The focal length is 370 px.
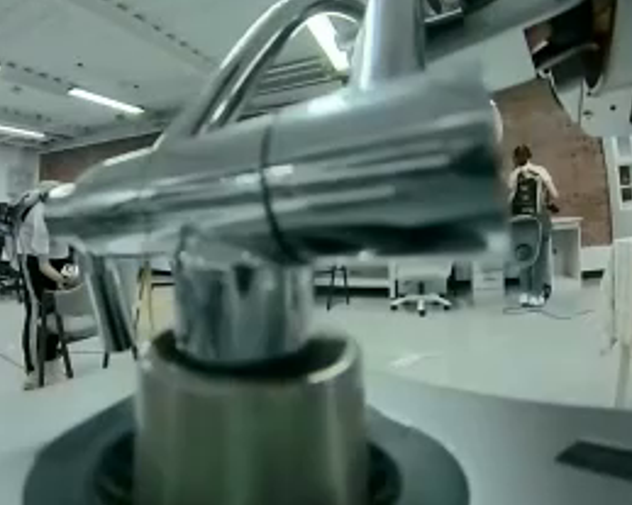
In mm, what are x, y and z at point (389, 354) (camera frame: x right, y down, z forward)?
(503, 700, 2614)

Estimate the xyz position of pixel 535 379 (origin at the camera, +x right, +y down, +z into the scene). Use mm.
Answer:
(1239, 744, 2059)

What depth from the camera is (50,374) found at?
1.804 m

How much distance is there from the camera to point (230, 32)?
10.534 ft

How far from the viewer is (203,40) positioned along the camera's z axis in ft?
10.772

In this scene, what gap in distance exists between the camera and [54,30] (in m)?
2.495

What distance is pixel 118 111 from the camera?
4.012 meters

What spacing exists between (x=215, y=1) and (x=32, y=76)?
2.586m

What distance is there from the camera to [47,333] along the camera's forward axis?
62.82 inches

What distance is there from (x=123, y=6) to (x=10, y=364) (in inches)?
118.27

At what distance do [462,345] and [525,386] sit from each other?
2.339ft

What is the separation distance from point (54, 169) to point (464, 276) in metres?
5.685

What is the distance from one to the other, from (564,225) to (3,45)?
6448mm

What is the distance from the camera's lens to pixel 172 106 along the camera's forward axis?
4.176 metres

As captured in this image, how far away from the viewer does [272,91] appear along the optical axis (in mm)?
4174

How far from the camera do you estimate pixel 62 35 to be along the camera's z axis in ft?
8.577

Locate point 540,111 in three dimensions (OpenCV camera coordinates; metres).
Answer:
(2.828, -1.563, 4.150)
